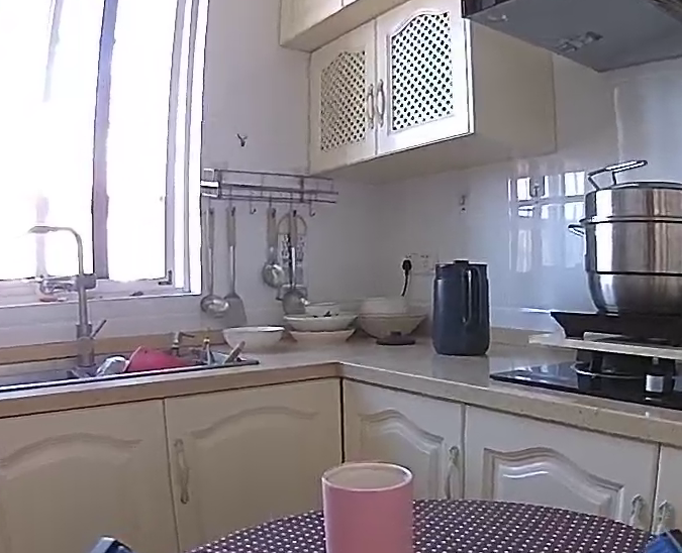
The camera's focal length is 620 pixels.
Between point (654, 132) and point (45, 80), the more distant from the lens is point (45, 80).
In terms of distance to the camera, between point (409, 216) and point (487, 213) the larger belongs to point (409, 216).
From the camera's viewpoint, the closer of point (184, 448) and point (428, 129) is point (184, 448).
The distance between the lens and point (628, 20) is 1.1 m.
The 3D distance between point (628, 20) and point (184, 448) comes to 1.3 m.
